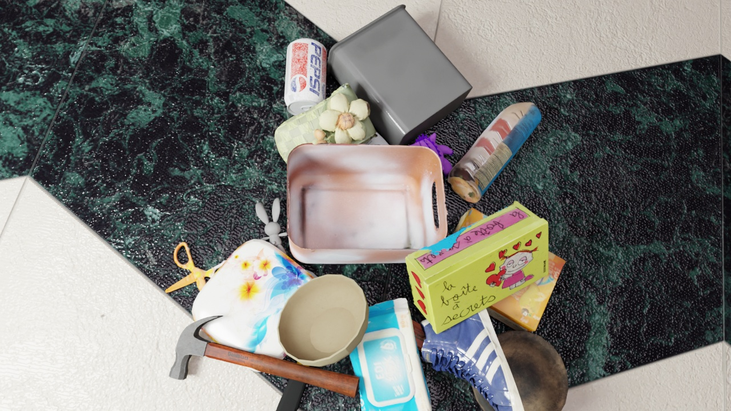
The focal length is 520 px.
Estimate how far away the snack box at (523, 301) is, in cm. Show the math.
Edge pixels: (455, 228), (555, 286)
True size across the view ≈ 20.9 cm
Size in the image = √((555 - 455)² + (286 - 228)²) = 116 px
Distance from the camera = focal length × true size / size in the image = 520 × 20.9 / 116 = 93.7 cm
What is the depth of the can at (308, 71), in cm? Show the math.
Edge pixels: (302, 38), (300, 113)
True size across the view ≈ 14.7 cm
Size in the image = √((302 - 300)² + (113 - 38)²) = 75 px
Distance from the camera = focal length × true size / size in the image = 520 × 14.7 / 75 = 101.9 cm
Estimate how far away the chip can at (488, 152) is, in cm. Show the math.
Edge pixels: (530, 102), (457, 194)
True size across the view ≈ 23.2 cm
Size in the image = √((530 - 457)² + (194 - 102)²) = 117 px
Distance from the camera = focal length × true size / size in the image = 520 × 23.2 / 117 = 103.1 cm
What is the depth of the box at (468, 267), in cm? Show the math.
Edge pixels: (412, 296), (548, 228)
True size across the view ≈ 24.3 cm
Size in the image = √((548 - 412)² + (296 - 228)²) = 152 px
Distance from the camera = focal length × true size / size in the image = 520 × 24.3 / 152 = 83.1 cm
